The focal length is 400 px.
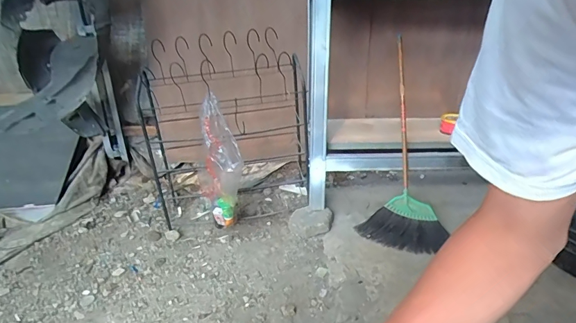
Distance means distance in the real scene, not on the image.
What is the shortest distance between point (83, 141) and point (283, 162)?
106.1cm

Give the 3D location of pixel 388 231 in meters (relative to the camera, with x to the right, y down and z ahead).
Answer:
(0.437, 0.302, 1.719)

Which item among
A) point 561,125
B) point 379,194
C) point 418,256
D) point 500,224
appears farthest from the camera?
point 379,194

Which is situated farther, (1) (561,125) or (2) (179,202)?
(2) (179,202)

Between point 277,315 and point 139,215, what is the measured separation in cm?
97.6

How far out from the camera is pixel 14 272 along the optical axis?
5.410 feet

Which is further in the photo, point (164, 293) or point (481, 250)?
point (164, 293)

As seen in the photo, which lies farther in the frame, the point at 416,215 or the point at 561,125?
the point at 416,215

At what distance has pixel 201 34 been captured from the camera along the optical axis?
1.67 m

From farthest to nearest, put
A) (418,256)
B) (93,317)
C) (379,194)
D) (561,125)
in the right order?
(379,194), (418,256), (93,317), (561,125)

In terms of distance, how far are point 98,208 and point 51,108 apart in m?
0.57

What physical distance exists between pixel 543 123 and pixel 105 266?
1.78 m

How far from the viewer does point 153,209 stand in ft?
6.83

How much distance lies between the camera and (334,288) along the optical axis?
59.04 inches

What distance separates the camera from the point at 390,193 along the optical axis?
2.06 metres

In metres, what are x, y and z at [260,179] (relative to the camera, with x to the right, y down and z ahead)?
(-0.152, 0.098, 2.207)

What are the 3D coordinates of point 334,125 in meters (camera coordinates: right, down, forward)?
(0.250, -0.198, 2.153)

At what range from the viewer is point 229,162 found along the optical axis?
1.50 meters

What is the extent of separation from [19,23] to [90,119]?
537 mm

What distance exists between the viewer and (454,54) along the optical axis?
1.93 m

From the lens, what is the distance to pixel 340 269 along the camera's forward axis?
1.57 meters

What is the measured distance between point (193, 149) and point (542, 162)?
1.93 meters

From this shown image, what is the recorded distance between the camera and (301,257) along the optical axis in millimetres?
1699
